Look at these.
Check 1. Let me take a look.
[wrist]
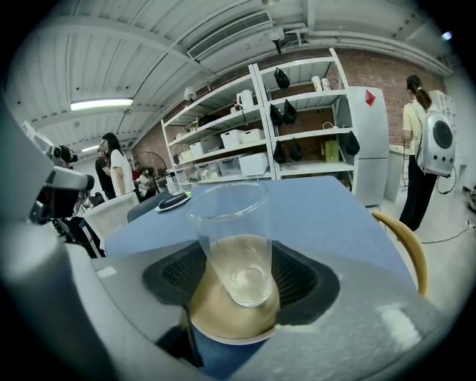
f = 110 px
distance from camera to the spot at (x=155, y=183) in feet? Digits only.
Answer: 6.8
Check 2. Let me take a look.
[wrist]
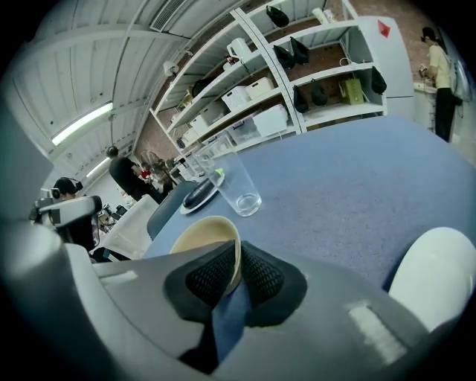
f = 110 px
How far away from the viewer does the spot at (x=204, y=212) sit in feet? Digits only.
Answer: 0.9
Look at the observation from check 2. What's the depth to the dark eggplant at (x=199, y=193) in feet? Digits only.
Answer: 1.0
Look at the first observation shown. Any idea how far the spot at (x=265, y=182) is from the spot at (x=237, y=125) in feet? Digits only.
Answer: 5.8
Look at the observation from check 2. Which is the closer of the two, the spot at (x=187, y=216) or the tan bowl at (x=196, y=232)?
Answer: tan bowl at (x=196, y=232)
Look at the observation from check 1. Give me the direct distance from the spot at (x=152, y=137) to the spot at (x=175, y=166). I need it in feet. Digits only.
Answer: 7.6
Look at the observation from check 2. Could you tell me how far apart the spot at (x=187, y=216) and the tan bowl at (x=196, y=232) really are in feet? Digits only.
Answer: 0.6
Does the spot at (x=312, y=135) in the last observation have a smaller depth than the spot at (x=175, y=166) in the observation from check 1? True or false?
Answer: True.
